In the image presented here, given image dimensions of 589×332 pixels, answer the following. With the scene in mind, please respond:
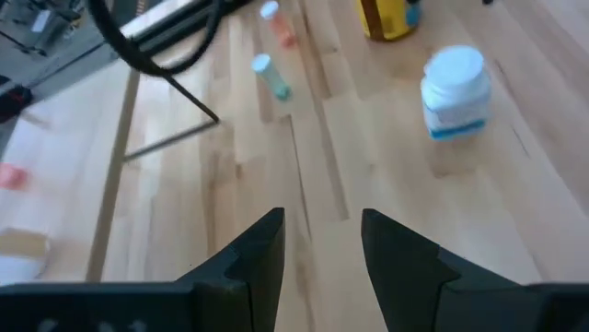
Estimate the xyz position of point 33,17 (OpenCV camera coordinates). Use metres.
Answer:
(-3.134, -1.799, 3.516)

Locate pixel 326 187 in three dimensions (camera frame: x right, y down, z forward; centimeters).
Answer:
(3.2, 2.1, 32.5)

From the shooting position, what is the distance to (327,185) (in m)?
0.325

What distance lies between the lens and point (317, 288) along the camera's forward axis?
0.940ft

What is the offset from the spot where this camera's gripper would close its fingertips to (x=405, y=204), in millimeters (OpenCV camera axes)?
(93, 15, 174)

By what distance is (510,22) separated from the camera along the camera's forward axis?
312 millimetres

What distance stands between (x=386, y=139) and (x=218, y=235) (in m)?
0.223

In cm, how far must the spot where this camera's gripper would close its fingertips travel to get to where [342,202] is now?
20.5

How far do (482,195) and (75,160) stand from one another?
375 millimetres

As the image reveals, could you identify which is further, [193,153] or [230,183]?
[193,153]

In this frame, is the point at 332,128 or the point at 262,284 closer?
the point at 262,284

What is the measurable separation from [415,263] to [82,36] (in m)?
4.059

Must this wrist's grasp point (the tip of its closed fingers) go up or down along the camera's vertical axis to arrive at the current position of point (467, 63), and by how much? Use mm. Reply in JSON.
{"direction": "up", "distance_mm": 99}

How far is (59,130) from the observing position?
31.6cm

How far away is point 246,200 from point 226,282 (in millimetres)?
310

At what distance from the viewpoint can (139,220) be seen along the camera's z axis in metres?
0.424

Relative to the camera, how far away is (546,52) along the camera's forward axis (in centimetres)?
28.5

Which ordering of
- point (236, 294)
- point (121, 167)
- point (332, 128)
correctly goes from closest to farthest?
point (236, 294)
point (121, 167)
point (332, 128)

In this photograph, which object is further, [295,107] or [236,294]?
[295,107]

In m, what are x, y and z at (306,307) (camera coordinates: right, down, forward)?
(0.009, 0.132, 0.283)

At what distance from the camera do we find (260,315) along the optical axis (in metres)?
0.069

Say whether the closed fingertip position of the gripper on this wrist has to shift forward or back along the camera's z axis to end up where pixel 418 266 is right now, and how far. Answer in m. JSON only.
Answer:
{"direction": "back", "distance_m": 0.044}

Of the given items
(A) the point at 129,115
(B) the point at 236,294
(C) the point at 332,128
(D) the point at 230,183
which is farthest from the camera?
(D) the point at 230,183

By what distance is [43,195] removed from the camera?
10.87 inches

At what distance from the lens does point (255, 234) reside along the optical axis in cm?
8.2

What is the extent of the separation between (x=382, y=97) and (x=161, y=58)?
45.7 centimetres

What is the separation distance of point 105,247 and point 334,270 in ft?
0.644
